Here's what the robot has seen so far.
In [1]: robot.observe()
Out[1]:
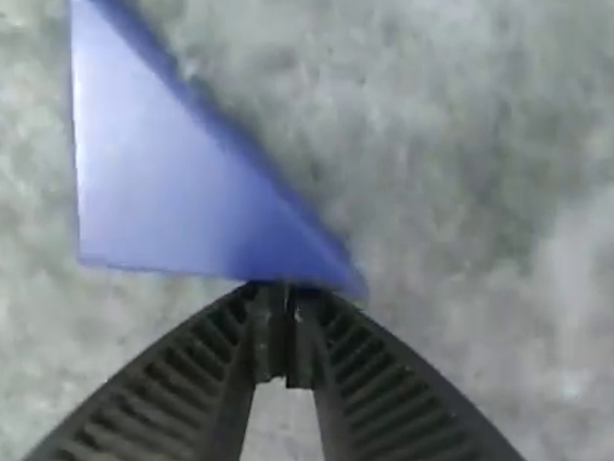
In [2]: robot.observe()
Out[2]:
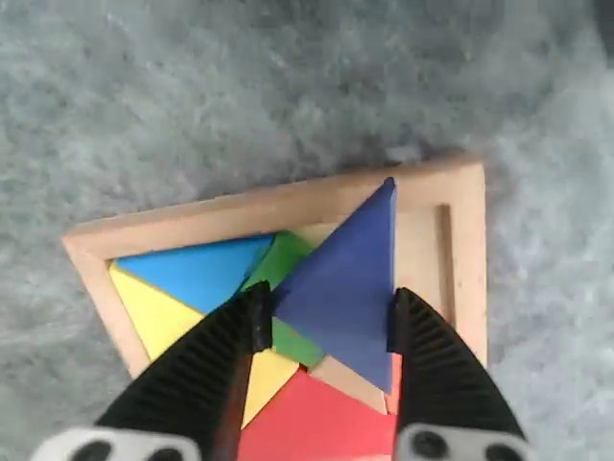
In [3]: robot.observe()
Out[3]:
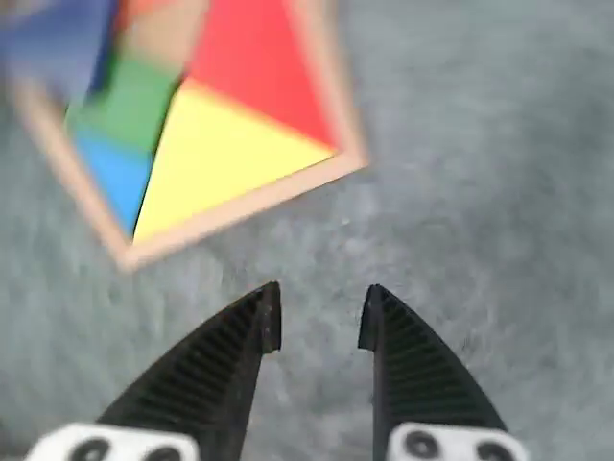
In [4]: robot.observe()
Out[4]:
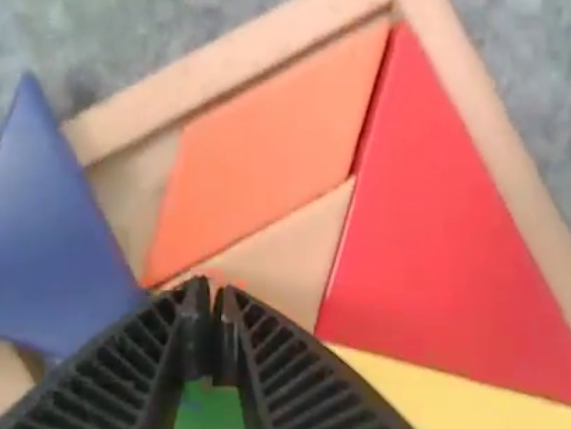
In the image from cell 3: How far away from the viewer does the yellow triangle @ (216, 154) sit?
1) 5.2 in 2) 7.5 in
2
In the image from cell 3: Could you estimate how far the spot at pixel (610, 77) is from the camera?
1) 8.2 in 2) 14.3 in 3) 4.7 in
1
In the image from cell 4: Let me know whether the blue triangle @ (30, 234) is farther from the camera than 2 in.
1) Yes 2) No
1
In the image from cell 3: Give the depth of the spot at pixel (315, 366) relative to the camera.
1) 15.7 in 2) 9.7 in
2
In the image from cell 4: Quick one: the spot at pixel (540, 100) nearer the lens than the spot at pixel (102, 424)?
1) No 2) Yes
1
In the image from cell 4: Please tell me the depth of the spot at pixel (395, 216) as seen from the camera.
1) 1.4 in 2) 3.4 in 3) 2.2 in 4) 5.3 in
4
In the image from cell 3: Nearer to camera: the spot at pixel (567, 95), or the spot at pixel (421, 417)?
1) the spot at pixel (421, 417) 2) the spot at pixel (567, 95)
1
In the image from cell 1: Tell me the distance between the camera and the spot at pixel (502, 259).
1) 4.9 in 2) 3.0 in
1
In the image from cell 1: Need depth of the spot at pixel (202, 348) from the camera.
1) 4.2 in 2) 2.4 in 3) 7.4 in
1
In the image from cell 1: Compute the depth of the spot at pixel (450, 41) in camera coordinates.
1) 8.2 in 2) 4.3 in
2
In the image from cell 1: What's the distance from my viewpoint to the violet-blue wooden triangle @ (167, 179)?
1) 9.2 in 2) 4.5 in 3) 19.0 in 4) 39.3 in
2
